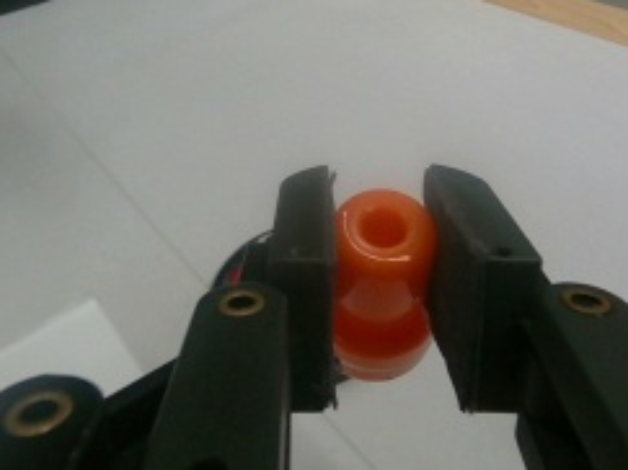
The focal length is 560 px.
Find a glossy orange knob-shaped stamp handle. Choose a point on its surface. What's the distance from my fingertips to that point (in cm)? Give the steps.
Where the fingertips would meet: at (374, 215), depth ≈ 11.2 cm
Glossy orange knob-shaped stamp handle: at (386, 233), depth ≈ 9.7 cm
Ahead = object depth − fingertip depth = 9.7 − 11.2 = -1.5 cm
Right of the fingertips ≈ 0.1 cm
Down from the fingertips ≈ 0.2 cm
Straight-line distance = √(ahead² + right² + down²) = √((-1.5)² + 0.1² + 0.2²) = 1.5 cm
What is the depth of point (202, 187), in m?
0.277
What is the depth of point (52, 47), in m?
0.407
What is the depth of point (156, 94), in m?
0.350
